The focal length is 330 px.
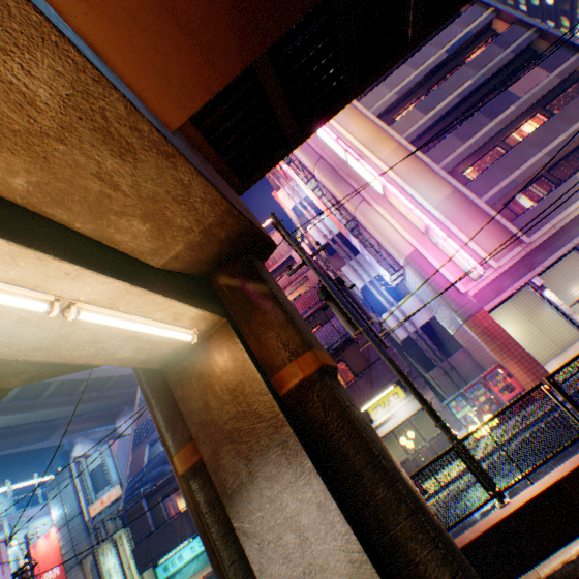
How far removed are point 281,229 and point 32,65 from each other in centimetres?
789

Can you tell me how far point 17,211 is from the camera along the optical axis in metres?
3.04

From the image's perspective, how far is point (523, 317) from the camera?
22399 millimetres

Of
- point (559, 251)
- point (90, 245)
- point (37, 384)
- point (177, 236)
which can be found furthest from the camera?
point (37, 384)

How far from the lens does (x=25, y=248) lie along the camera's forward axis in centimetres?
284

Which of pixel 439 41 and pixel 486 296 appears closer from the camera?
pixel 486 296

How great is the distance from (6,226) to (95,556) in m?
26.0

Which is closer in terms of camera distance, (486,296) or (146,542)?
(486,296)

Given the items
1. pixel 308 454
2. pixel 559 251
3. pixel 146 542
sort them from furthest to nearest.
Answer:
pixel 146 542, pixel 559 251, pixel 308 454

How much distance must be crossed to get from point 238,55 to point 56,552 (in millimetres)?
31853

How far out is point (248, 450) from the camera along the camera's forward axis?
5.22 meters

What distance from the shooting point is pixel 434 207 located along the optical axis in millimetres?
18709

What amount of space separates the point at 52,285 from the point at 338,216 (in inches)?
958

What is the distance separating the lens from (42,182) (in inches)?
122

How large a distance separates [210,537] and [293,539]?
6.44 ft

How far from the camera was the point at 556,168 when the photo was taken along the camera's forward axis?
60.8 ft

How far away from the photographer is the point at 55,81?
8.41ft

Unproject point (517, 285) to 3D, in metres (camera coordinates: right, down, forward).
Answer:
(11.33, -0.21, 16.41)

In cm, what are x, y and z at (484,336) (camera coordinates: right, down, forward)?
(968, 231, 1649)

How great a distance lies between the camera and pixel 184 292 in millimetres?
5135

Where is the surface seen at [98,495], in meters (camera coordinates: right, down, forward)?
(-13.12, 14.14, 23.38)

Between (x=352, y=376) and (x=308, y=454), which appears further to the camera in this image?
(x=352, y=376)

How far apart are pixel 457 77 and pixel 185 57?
22.8 meters
